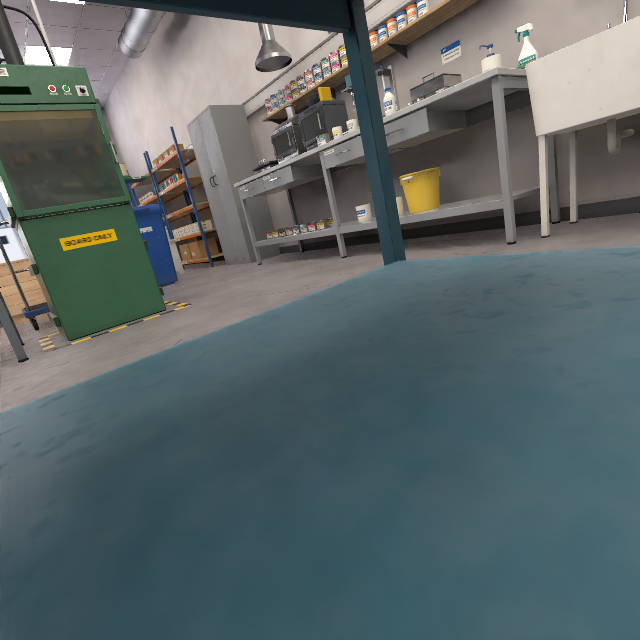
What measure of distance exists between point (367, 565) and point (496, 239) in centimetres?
258.9

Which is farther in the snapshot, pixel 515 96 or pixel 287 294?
pixel 515 96

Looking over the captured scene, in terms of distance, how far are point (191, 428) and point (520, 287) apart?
426 mm

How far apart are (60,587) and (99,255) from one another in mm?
2569

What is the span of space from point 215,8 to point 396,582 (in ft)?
2.613

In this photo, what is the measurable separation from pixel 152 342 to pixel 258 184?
244.5cm

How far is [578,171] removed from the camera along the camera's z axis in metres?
2.396

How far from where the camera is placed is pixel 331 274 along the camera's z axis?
2.565 metres

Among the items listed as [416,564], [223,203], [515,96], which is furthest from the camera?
[223,203]

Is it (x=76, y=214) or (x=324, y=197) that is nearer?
(x=76, y=214)

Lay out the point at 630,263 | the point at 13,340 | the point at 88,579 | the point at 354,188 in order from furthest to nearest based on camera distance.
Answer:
the point at 354,188 > the point at 13,340 > the point at 630,263 > the point at 88,579

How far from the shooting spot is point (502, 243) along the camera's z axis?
2258 millimetres

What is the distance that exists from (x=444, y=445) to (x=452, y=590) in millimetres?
91

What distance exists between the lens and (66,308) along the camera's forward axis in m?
2.303

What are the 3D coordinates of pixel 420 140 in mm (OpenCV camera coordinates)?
(683, -1219, 2653)

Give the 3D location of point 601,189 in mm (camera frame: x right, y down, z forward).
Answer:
(1686, -782, 2340)

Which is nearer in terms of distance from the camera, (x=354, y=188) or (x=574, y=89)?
(x=574, y=89)

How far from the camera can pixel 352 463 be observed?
0.235 m

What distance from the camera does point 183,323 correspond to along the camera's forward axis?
6.850 ft

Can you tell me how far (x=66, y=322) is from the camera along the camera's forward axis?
230.8 centimetres

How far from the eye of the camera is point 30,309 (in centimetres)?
308.1

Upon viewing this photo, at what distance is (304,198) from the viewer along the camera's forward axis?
4441mm

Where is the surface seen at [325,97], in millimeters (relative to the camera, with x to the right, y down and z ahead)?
(45, -1837, 3225)
